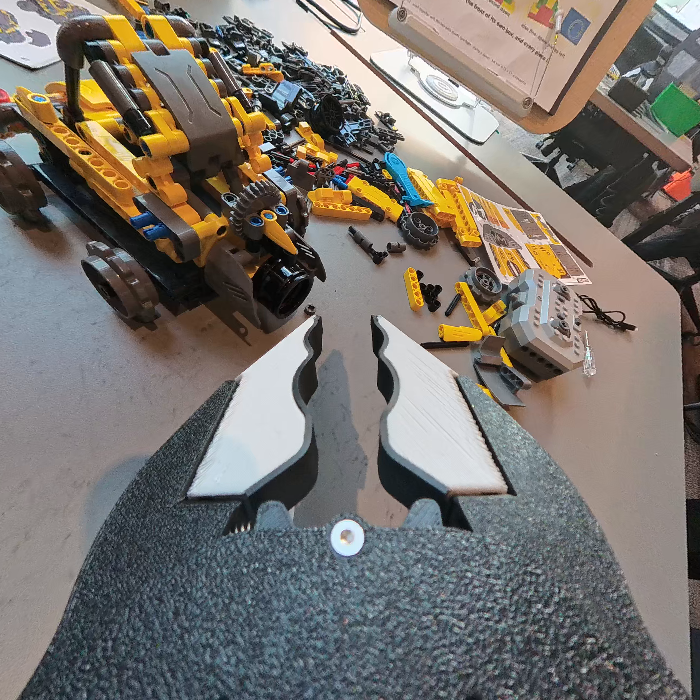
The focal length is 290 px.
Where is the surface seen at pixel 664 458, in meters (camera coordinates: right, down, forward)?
(0.284, 0.098, 0.265)

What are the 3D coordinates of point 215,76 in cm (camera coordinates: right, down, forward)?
(-6.1, -12.4, 13.3)

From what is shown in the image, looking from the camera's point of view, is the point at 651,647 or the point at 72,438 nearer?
the point at 651,647

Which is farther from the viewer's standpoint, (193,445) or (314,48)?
(314,48)

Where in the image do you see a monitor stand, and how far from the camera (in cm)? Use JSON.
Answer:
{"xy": [439, 87], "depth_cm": 49.0}

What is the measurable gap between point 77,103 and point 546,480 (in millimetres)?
222

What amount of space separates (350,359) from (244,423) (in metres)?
0.119

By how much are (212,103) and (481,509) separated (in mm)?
173

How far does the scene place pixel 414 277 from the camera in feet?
0.800

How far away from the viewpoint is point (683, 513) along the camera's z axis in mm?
240

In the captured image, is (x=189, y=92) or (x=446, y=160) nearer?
(x=189, y=92)

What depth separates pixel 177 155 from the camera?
129 millimetres

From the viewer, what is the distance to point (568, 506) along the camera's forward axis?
0.199ft

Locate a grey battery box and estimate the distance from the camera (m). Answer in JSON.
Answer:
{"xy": [541, 322], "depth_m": 0.233}

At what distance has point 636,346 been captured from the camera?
34.5cm

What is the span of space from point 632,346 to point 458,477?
1.350ft

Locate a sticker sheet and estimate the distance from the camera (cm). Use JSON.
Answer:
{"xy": [526, 238], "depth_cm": 36.9}

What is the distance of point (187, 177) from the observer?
13.3 cm

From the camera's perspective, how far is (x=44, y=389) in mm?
128

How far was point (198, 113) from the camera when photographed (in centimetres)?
12.0
